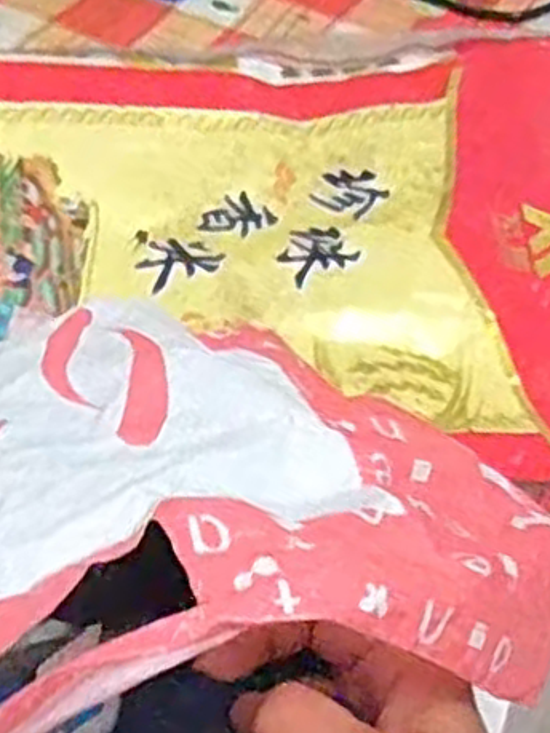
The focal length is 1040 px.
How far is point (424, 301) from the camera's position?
50.8 cm

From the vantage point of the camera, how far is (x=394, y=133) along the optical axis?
1.858 ft

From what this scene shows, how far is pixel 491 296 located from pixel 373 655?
268 millimetres

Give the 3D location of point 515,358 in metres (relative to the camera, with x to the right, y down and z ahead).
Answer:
(0.113, -0.003, 0.499)

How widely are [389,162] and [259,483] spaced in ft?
1.187

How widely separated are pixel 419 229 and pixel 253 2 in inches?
10.19

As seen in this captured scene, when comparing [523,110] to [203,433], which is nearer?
[203,433]

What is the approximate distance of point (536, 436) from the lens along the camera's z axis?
0.475 m

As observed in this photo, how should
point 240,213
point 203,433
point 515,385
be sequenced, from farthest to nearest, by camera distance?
point 240,213 → point 515,385 → point 203,433

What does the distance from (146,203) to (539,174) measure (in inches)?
7.90

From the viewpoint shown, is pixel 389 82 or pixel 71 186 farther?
pixel 389 82

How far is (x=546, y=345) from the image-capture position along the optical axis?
1.651 ft

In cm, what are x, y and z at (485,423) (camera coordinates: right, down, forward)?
(9.4, 2.6, 47.4)

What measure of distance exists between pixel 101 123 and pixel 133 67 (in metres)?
0.042

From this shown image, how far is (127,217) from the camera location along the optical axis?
0.526m

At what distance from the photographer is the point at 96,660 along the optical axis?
16.9 cm

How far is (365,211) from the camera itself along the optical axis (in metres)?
0.540

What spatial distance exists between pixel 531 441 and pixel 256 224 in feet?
0.575

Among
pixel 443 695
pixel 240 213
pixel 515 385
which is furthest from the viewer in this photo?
pixel 240 213

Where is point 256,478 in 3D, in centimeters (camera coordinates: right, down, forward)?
(-0.4, 2.5, 22.6)

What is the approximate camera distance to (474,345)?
19.56 inches

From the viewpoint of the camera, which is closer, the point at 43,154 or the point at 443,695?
the point at 443,695

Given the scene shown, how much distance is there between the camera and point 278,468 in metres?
0.229
